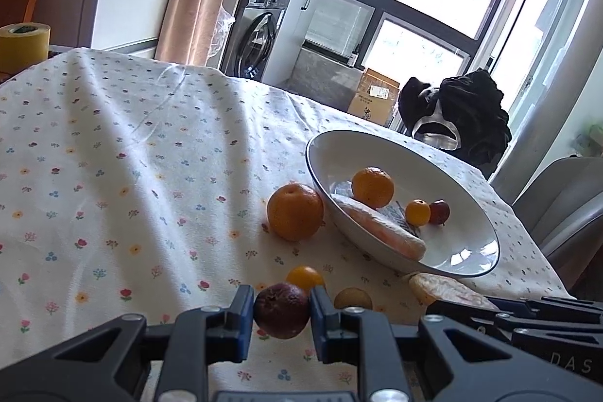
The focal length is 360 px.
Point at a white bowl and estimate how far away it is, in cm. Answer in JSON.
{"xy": [461, 247], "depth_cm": 32.4}
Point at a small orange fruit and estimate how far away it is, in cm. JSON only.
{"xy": [372, 185], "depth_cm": 31.5}
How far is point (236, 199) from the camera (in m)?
0.283
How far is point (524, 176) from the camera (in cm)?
115.7
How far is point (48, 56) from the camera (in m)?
0.412
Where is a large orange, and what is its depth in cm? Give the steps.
Pixel: (294, 209)
Opposite edges: (289, 183), (301, 240)
Size in pixels = sqrt((301 - 289)^2 + (240 - 183)^2) = 58 px
Physical size: about 4.1 cm
Depth = focal length * physical size / size in pixels = 360 * 4.1 / 58 = 25.4 cm
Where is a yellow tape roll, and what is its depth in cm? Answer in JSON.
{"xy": [21, 44], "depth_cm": 32.4}
